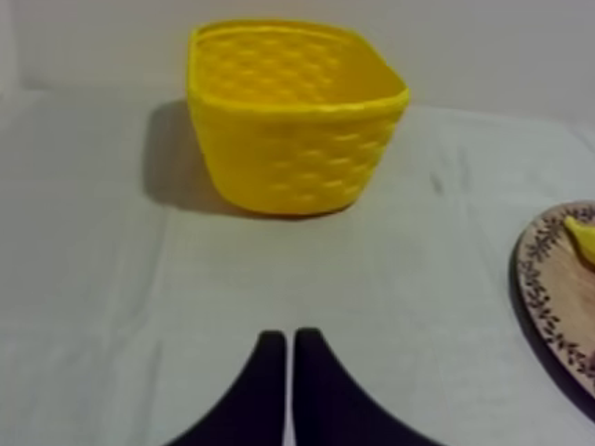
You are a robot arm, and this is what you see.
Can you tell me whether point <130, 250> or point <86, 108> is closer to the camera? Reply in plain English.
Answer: Of point <130, 250> and point <86, 108>, the one in front from the camera's view is point <130, 250>.
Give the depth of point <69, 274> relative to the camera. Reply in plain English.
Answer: The camera is separated from point <69, 274> by 39.2 cm.
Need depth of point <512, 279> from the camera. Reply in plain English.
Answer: The distance from the camera to point <512, 279> is 43.5 cm.
